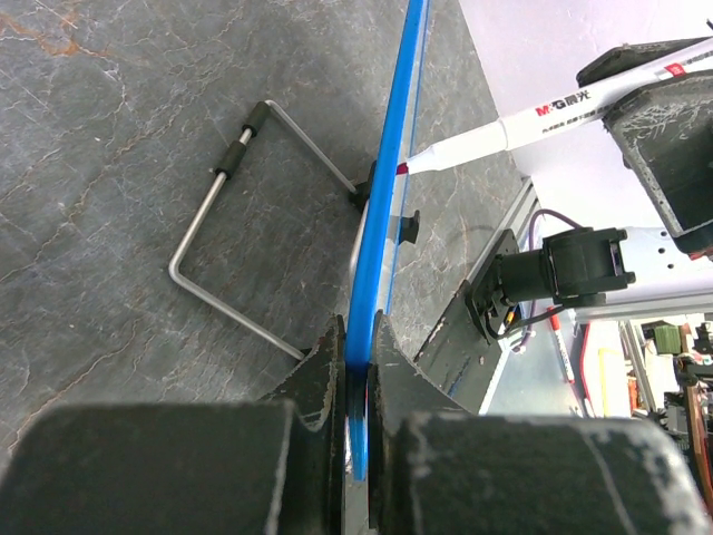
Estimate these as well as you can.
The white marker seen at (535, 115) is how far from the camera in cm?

12.3 cm

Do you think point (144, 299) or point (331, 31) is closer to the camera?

Point (144, 299)

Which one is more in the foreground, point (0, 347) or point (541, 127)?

Point (541, 127)

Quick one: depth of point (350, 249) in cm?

35.5 cm

